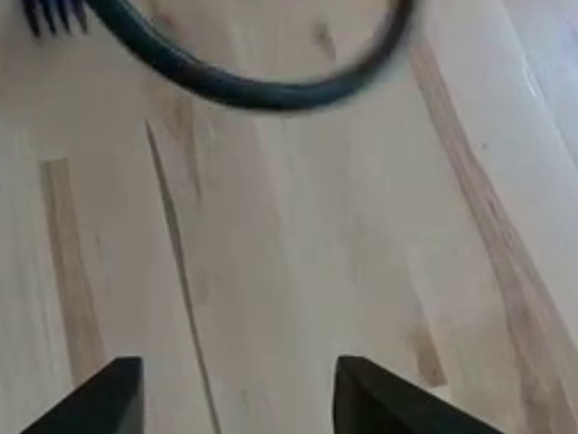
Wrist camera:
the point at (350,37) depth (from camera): 13.2 inches
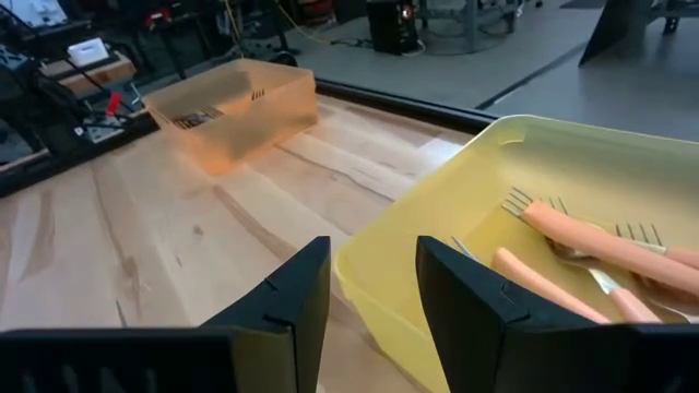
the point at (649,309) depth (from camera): 6.5 inches
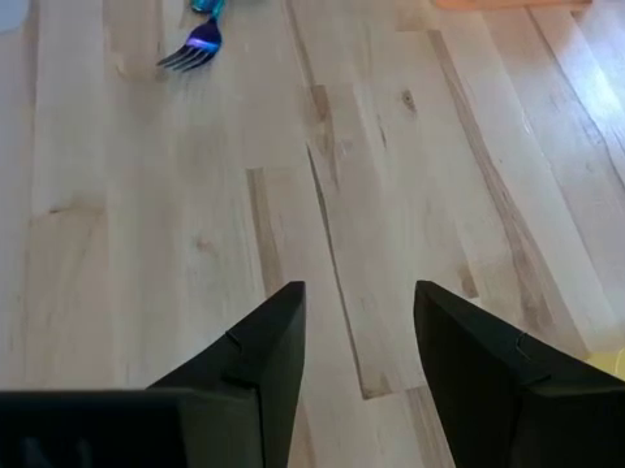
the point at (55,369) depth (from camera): 9.1 inches
